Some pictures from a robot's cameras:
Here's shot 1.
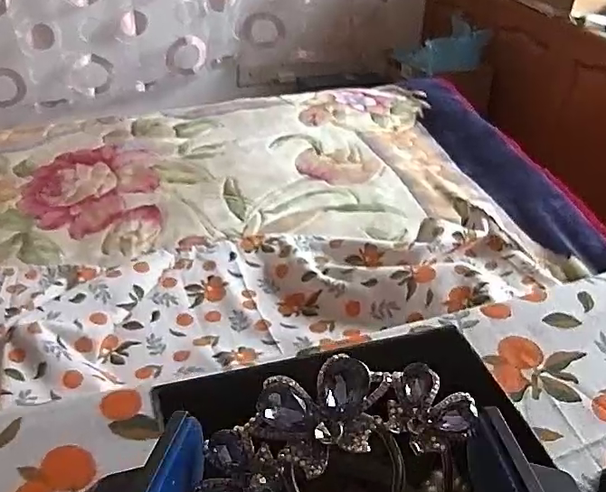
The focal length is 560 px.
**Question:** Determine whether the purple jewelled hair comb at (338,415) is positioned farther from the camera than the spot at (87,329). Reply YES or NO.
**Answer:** NO

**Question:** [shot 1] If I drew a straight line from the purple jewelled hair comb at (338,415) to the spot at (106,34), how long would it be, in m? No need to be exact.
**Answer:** around 1.88 m

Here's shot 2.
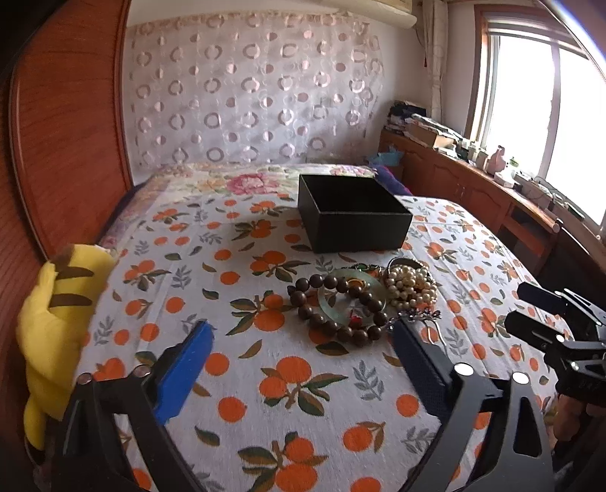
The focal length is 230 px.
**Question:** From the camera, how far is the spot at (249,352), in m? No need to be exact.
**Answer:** around 0.18 m

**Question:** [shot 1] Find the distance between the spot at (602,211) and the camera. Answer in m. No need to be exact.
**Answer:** around 1.44 m

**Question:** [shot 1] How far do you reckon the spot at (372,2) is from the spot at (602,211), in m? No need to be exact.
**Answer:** around 1.12 m

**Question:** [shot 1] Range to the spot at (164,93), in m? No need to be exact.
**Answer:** around 1.91 m

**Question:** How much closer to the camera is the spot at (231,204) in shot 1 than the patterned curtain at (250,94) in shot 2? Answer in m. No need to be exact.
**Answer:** 0.66 m

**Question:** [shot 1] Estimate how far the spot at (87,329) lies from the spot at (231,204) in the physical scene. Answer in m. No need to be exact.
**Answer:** around 0.38 m

